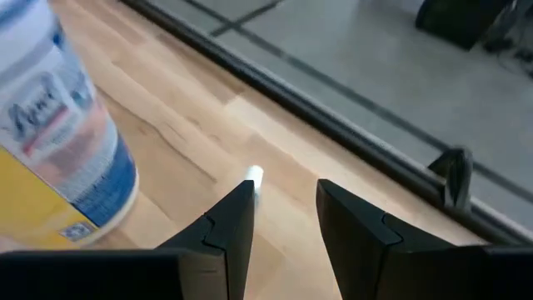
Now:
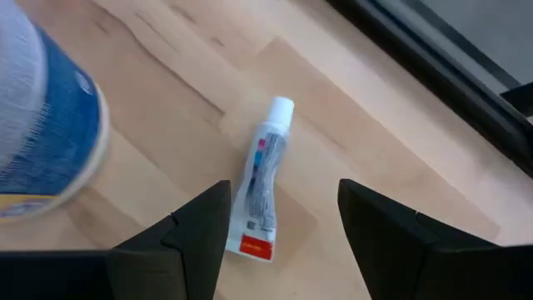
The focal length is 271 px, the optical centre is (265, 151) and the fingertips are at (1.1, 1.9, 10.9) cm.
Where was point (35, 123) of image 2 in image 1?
[106, 168]
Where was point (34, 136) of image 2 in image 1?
[103, 175]
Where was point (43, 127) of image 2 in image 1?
[109, 172]
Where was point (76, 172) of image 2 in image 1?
[115, 212]
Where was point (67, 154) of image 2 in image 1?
[114, 195]
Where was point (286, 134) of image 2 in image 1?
[256, 190]
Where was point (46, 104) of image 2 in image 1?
[113, 159]
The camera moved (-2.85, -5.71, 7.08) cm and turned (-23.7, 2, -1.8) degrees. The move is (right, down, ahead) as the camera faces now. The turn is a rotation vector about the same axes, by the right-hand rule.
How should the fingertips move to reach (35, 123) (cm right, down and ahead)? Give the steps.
Same point in image 1: (106, 168)
Lens distortion: small
Corrected for the turn = (106, 168) rotated by (23.7, -2, 1.8) degrees = (83, 45)
Shift in y = 45 - 123 = -78 px
Pixels from centre = 45 - 151 = -106 px
Depth = (focal length * move down - pixels from centre * move ahead) / shift = (271 * (-5.71) - (-106) * 7.08) / (-78) = (-1547.41 - (-750.48)) / (-78) = -796.93 / (-78) = 10.2 cm
Right of the camera: about -8.8 cm
Down from the camera: about -1.1 cm
From the fingertips = (right, down, depth) - fingertips = (-8.8, -1.1, 10.2) - (1.1, 1.9, 10.9) = (-9.9, -3.0, -0.7) cm
Between the fingers? no
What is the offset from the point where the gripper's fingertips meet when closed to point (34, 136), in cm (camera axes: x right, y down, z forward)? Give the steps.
Same point in image 1: (103, 175)
Lens distortion: small
Corrected for the turn = (103, 175) rotated by (23.7, -2, 1.8) degrees = (81, 53)
Shift in y = 53 - 136 = -83 px
Pixels from centre = 53 - 151 = -98 px
Depth = (focal length * move down - pixels from centre * move ahead) / shift = (271 * (-5.71) - (-98) * 7.08) / (-83) = (-1547.41 - (-693.84)) / (-83) = -853.57 / (-83) = 10.3 cm
Right of the camera = (x - centre x) * depth / focal length = (34 - 265) * 10.3 / 271 = -8.8 cm
Down from the camera = (y - centre y) * depth / focal length = (136 - 151) * 10.3 / 271 = -0.6 cm
From the fingertips = (right, down, depth) - fingertips = (-8.8, -0.6, 10.3) - (1.1, 1.9, 10.9) = (-9.9, -2.5, -0.6) cm
Between the fingers? no
